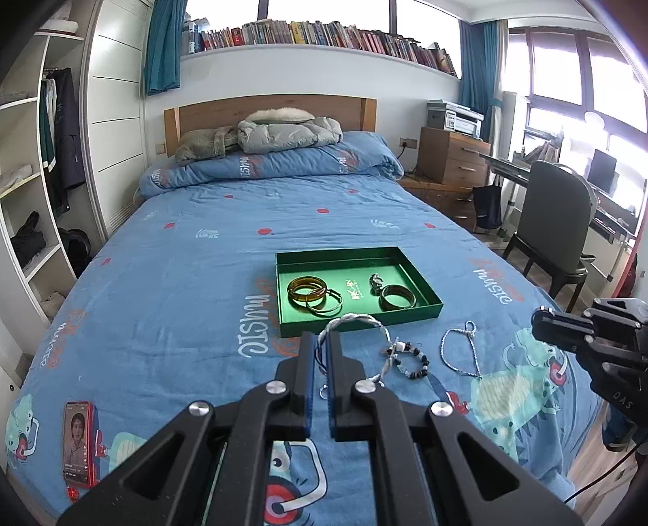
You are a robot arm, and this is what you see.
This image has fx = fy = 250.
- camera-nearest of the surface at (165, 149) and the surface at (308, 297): surface at (308, 297)
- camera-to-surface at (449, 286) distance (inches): 20.6
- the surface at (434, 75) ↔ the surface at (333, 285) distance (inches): 85.4
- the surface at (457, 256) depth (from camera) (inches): 25.5
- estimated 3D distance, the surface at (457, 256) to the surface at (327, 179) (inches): 33.9
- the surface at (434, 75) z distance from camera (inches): 57.3
